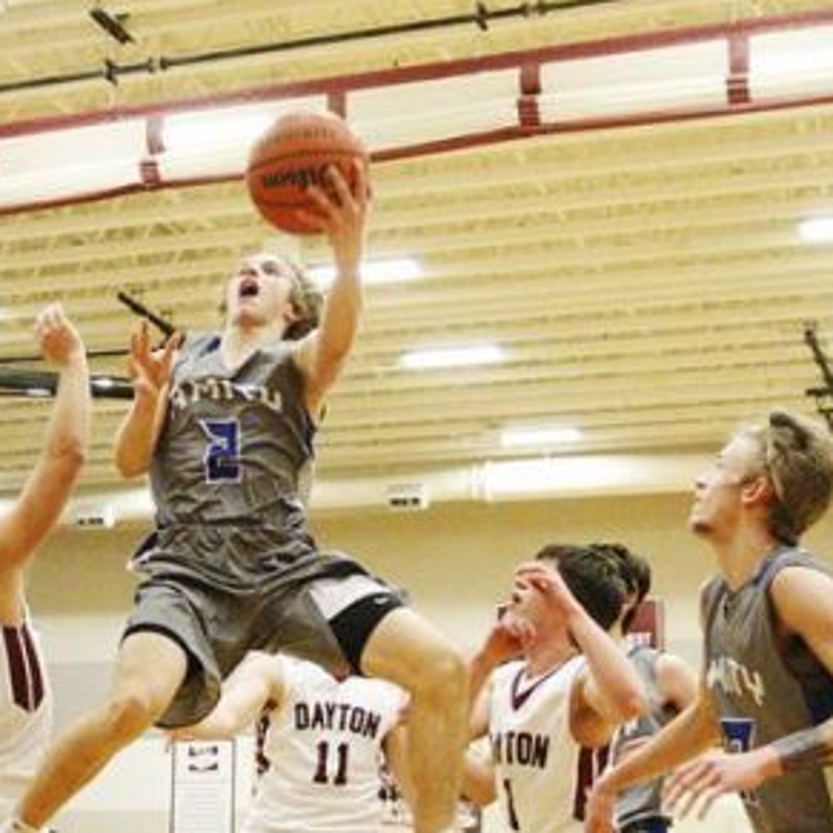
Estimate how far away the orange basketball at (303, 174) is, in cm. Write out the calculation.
Edge pixels: (331, 113), (269, 225)
Actual size ≈ 30.6 cm
Size in the image = √((331 − 269)² + (225 − 113)²) = 128 px
Focal length ≈ 1960 px
Distance from the camera = focal length × actual size ÷ size in the image = 1960 × 30.6 ÷ 128 = 468.6 cm
